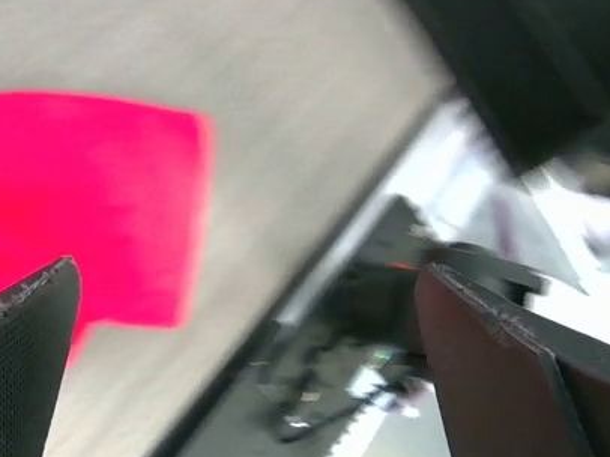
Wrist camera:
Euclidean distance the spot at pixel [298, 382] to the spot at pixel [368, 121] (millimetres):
219
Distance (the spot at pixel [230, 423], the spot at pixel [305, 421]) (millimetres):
62
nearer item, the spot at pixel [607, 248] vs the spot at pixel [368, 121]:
spot at pixel [368, 121]
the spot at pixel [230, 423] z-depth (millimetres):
407
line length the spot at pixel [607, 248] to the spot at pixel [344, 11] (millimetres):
397
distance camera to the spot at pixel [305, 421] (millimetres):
441
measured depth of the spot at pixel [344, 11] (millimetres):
482
